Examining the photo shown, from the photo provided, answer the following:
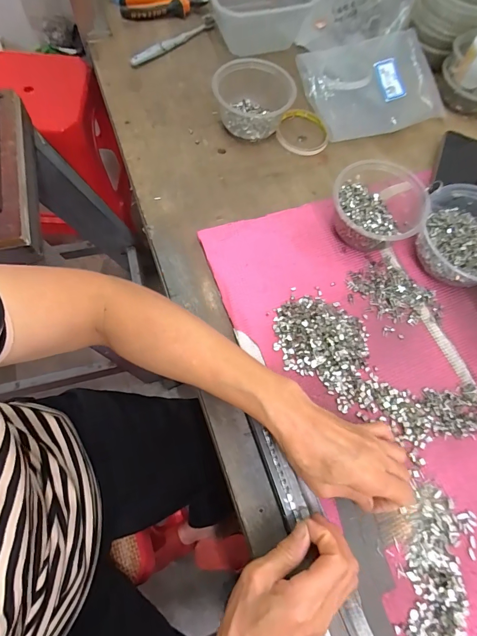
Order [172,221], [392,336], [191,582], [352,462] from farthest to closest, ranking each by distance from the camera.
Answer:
1. [191,582]
2. [172,221]
3. [392,336]
4. [352,462]

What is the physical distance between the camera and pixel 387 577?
1.073 ft

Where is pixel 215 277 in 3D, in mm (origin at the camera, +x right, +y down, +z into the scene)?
(-29, -50, 432)

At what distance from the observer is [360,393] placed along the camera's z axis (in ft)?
1.268

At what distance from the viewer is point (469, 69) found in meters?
0.528

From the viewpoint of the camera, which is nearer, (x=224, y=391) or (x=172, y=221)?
(x=224, y=391)

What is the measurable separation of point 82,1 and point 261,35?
1.081 feet

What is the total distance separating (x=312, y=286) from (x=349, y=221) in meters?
0.088

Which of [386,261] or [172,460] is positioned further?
[172,460]

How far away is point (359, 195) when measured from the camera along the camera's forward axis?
0.443m

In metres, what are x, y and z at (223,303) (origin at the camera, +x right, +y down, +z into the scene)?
(-0.018, -0.017, 0.423)

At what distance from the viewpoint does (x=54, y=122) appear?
2.735ft

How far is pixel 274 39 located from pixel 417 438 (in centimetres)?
64.2

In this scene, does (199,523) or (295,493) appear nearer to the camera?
(295,493)

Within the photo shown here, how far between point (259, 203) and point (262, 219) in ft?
0.104

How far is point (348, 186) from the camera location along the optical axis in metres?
0.444

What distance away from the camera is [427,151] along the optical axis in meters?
0.545

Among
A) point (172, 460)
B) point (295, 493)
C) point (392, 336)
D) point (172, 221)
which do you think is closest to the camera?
point (295, 493)

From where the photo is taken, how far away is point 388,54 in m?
0.571

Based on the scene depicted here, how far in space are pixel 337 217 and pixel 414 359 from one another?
192 millimetres

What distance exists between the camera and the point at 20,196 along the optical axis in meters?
0.498

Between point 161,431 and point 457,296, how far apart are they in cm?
47.2

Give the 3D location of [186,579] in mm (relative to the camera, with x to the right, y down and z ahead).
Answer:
(-130, 652, 877)
